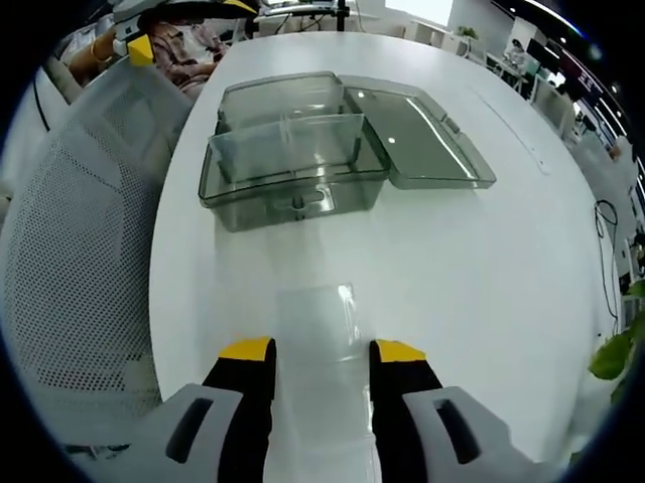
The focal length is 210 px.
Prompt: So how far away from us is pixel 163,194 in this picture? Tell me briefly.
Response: Pixel 163,194 is at a depth of 6.4 in.

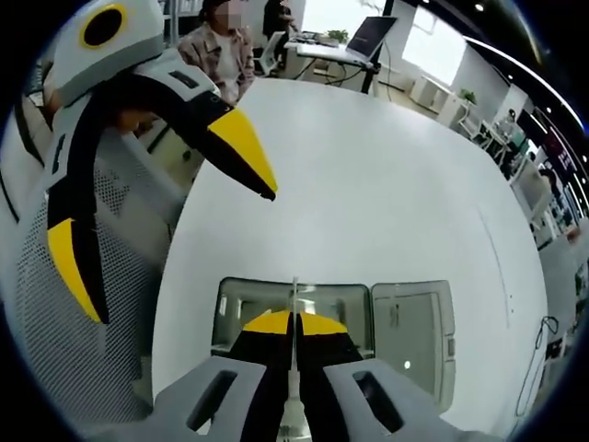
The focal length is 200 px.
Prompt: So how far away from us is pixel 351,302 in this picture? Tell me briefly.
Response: Pixel 351,302 is at a depth of 6.0 in.

